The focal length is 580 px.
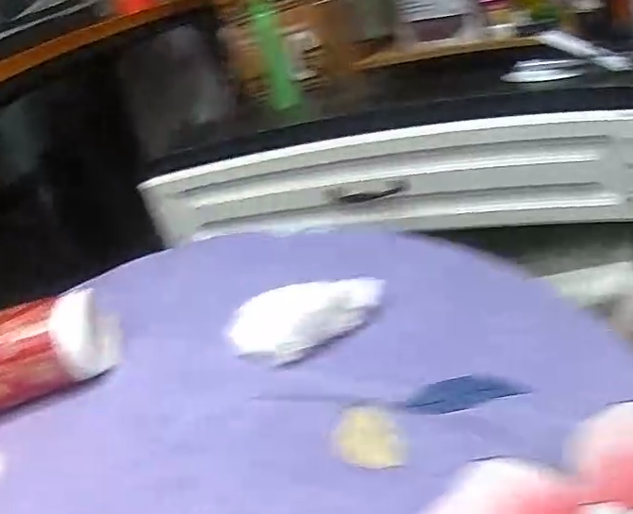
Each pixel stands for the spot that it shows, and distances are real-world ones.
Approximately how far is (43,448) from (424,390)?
26.2 cm

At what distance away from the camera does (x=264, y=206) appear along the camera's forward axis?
0.870m

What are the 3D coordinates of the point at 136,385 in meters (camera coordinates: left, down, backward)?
(0.126, 0.083, -0.380)

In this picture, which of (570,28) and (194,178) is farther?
(194,178)

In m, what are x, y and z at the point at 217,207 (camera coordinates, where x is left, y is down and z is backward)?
(0.157, -0.081, -0.906)

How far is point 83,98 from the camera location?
137.7 centimetres

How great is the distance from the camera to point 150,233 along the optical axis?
151.5 centimetres

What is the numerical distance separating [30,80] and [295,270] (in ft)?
2.208

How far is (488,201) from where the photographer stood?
2.390 ft

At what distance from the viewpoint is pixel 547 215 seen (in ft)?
2.302

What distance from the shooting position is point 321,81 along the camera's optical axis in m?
1.016

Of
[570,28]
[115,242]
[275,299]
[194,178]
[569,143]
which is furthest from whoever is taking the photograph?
[115,242]

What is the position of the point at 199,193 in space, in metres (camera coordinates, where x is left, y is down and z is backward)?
(0.186, -0.103, -0.907)

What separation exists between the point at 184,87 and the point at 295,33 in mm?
448

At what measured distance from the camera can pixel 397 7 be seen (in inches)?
35.13

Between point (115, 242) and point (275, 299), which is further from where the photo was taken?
point (115, 242)

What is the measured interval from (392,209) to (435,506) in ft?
1.967

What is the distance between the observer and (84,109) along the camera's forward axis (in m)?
1.392

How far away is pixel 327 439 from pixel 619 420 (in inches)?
5.53

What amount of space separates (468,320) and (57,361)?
0.929ft

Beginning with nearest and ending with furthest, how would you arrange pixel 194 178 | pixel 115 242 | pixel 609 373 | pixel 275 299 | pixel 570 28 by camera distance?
pixel 609 373 → pixel 275 299 → pixel 570 28 → pixel 194 178 → pixel 115 242

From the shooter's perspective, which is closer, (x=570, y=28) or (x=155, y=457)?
(x=155, y=457)

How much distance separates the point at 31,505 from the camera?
0.992 feet
